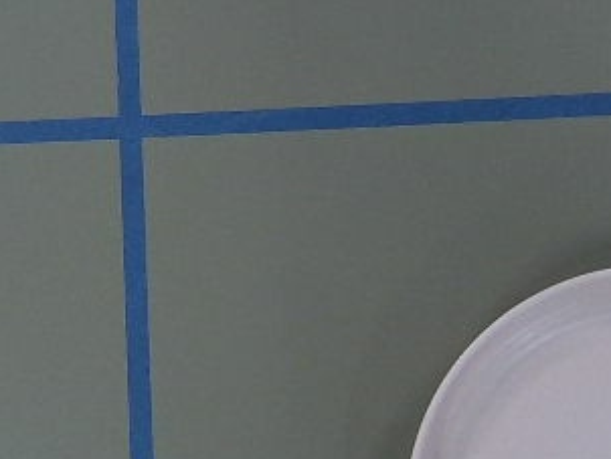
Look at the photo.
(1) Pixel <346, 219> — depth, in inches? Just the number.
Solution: 16
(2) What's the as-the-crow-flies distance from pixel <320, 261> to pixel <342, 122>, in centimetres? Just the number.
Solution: 6
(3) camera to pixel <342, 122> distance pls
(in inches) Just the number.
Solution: 16
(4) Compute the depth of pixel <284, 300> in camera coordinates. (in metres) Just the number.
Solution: 0.41
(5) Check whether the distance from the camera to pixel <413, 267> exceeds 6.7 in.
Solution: Yep.
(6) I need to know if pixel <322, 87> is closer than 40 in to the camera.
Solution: Yep.
